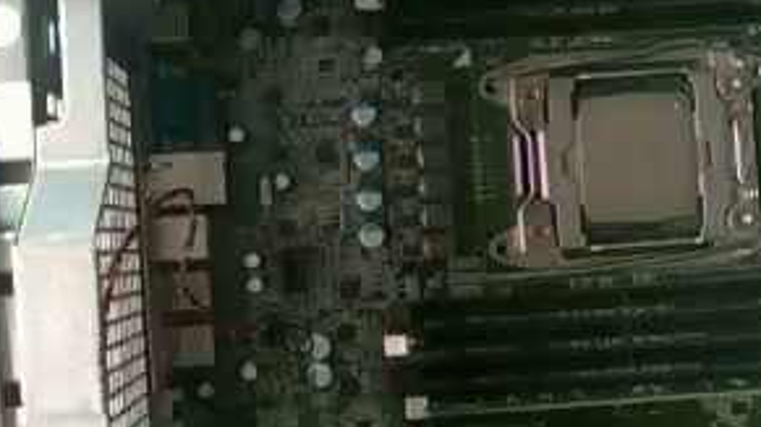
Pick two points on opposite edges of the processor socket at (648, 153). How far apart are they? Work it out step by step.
Real span ≈ 8.3 cm
Edge pixels: (514, 164), (754, 145)
Span in pixels = √((754 - 514)² + (164 - 145)²) = 241 px
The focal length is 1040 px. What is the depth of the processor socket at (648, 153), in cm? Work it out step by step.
Distance = focal length × real span / span in pixels = 1040 × 8.3 / 241 = 35.8 cm
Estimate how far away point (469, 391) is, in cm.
35.0
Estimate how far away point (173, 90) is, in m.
0.351
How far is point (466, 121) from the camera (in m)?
0.358
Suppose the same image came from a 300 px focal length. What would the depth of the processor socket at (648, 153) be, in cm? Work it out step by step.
Distance = focal length × real span / span in pixels = 300 × 8.3 / 241 = 10.3 cm
